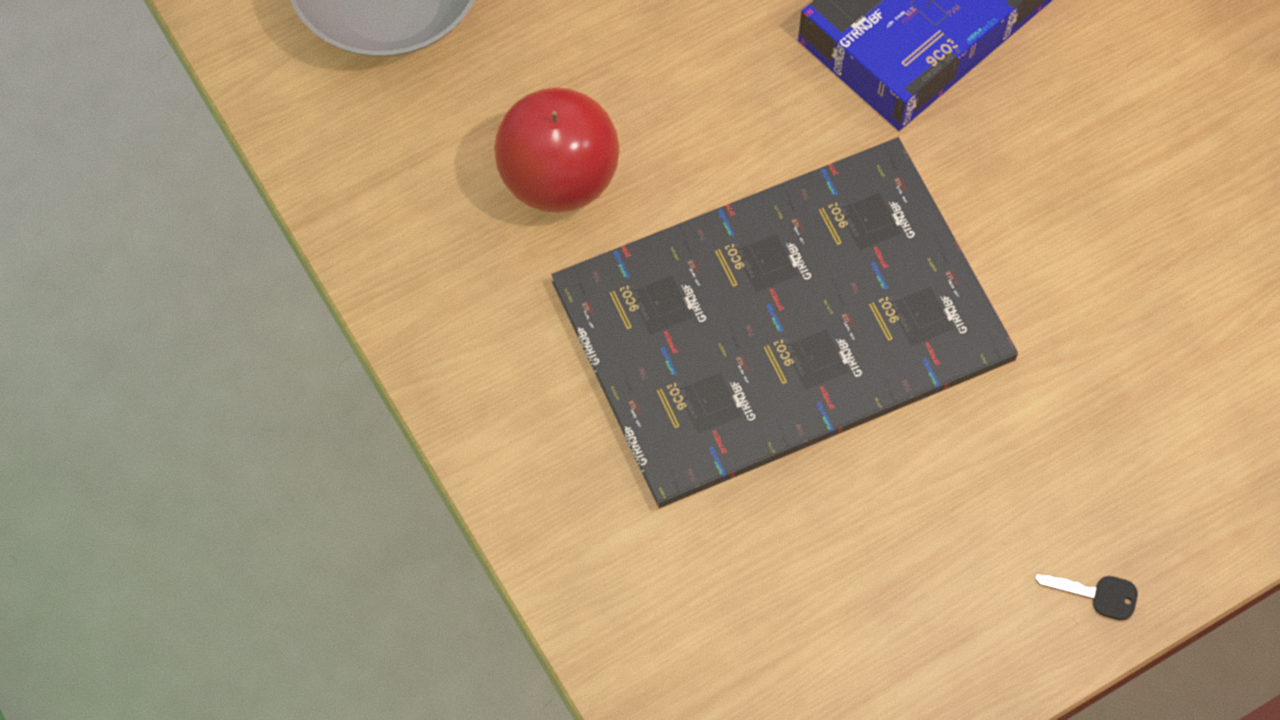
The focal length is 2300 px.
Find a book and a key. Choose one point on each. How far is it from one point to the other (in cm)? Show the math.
Book: pixel (781, 320), depth ≈ 137.8 cm
Key: pixel (1101, 595), depth ≈ 131.8 cm
Offset in the image plane ≈ 23.9 cm
Depth offset = 137.8 − 131.8 = 6.0 cm
Total distance = √(offset in the image plane² + depth offset²) = √(23.9² + 6.0²) = 24.6 cm
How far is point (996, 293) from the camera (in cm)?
139.9
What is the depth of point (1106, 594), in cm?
131.8
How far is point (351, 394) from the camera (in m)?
2.051
